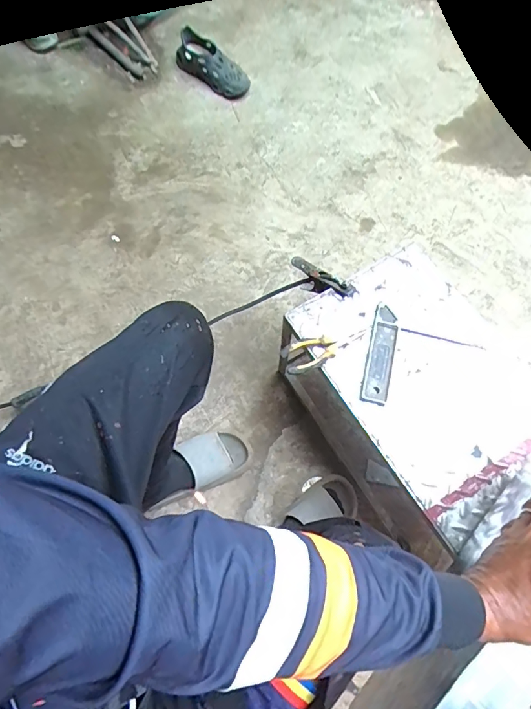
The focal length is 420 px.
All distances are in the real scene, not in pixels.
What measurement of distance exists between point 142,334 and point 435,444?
1.583 ft

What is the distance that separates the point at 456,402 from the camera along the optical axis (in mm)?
694

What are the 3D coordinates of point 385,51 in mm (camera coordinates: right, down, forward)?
(420, -1056, 1460)

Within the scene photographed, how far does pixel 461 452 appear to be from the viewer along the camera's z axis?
26.10 inches

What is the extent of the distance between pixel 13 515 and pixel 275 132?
138.8 cm

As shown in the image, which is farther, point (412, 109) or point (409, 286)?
point (412, 109)

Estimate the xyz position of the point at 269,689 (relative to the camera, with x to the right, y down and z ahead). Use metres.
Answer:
(0.004, 0.282, 0.352)

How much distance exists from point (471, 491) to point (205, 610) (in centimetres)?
55.1

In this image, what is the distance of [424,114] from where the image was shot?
1.343 meters

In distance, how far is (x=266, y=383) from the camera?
100.9 cm

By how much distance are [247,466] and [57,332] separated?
1.811ft

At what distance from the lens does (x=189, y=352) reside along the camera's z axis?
526mm

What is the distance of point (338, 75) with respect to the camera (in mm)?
1430

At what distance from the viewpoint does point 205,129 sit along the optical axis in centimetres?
128.2

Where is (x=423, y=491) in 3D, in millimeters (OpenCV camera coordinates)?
(242, 210, 641)

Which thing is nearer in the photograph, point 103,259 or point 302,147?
point 103,259

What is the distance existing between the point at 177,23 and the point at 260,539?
1843mm

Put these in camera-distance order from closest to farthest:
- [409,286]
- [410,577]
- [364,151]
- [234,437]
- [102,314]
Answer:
1. [410,577]
2. [409,286]
3. [234,437]
4. [102,314]
5. [364,151]

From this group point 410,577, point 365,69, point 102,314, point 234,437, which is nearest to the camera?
point 410,577

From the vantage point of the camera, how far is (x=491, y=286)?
1109mm

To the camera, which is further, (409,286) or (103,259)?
(103,259)

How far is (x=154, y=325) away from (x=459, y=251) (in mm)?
960

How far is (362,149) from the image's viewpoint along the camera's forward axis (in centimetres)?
128.4
